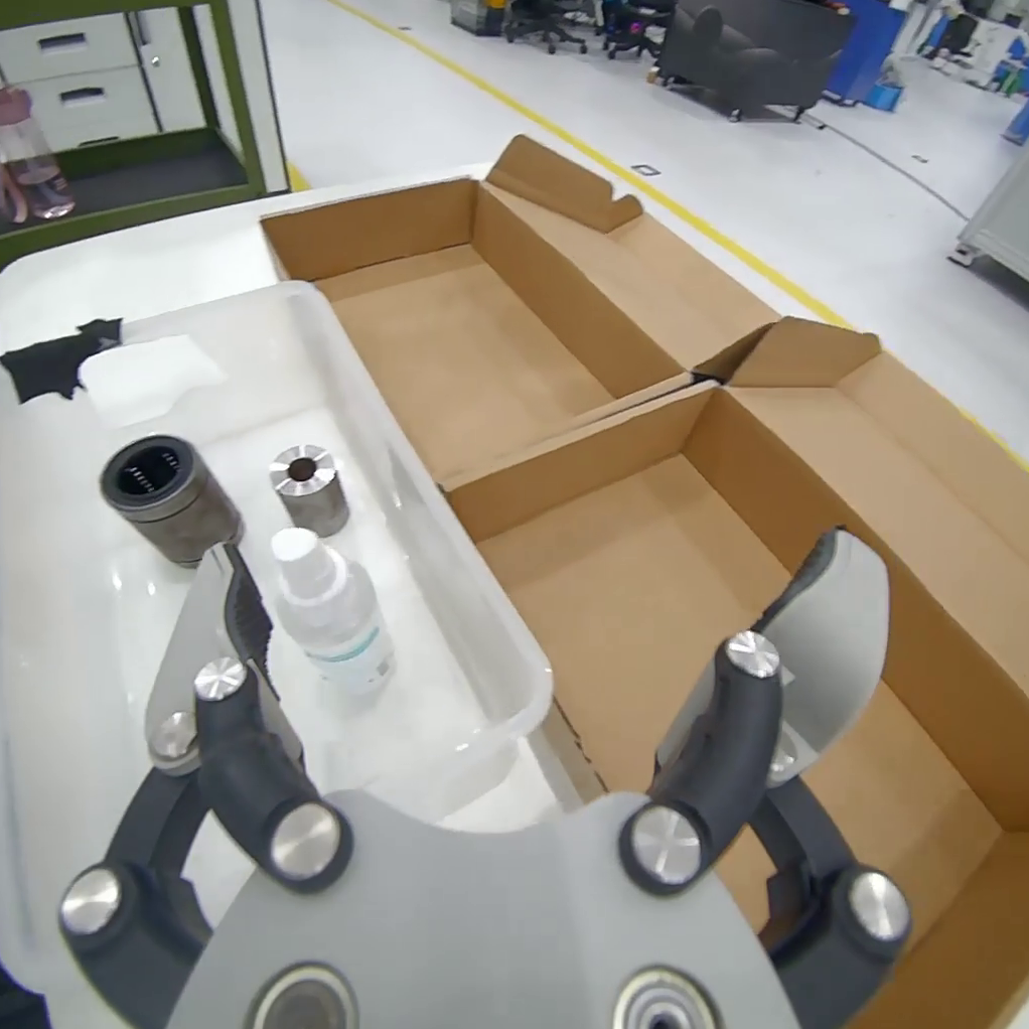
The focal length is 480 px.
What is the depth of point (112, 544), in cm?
30.4
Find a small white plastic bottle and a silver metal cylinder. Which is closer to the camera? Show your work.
Small white plastic bottle: pixel (340, 614), depth ~ 19.0 cm
Silver metal cylinder: pixel (307, 487), depth ~ 28.1 cm
Compare the depths: 19.0 < 28.1
Closer: small white plastic bottle
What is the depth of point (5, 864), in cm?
14.2
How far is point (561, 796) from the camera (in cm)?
25.0
